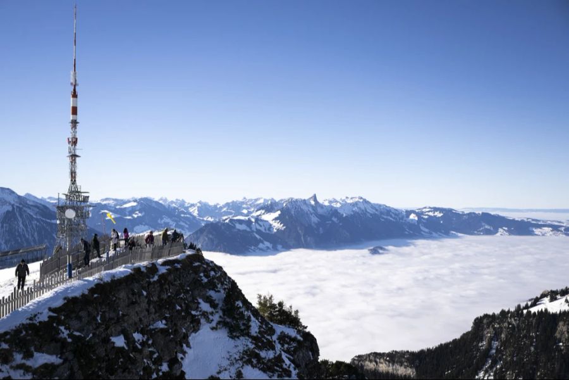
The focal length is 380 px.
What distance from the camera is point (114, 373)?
2459 centimetres

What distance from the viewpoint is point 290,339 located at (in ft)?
140

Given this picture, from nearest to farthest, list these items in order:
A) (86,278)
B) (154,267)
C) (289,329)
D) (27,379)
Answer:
(27,379)
(86,278)
(154,267)
(289,329)

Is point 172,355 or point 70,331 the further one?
point 172,355

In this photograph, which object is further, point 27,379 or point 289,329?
point 289,329

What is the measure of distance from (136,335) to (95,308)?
4.18 metres

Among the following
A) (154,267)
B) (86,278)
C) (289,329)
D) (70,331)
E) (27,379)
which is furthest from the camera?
(289,329)

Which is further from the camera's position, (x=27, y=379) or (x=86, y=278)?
(x=86, y=278)

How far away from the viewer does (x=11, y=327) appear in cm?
2130

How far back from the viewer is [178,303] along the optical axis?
114 feet

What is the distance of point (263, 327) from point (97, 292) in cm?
1923

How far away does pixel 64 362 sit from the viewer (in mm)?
22016

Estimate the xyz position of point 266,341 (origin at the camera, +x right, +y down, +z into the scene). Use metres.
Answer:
(-1.84, 15.39, 38.78)

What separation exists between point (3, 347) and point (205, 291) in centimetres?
2054

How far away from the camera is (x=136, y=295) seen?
1194 inches

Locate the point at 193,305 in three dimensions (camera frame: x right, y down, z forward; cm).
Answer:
(-877, 1107, 3647)

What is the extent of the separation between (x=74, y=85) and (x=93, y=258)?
35.9m

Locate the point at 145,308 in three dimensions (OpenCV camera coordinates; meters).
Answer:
(-11.24, 9.55, 30.62)

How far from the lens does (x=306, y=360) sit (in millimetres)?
41906

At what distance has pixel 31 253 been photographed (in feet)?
165

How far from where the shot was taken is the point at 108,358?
81.8 feet

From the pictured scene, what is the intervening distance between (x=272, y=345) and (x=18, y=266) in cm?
2352

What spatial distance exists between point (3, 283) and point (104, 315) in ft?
51.6
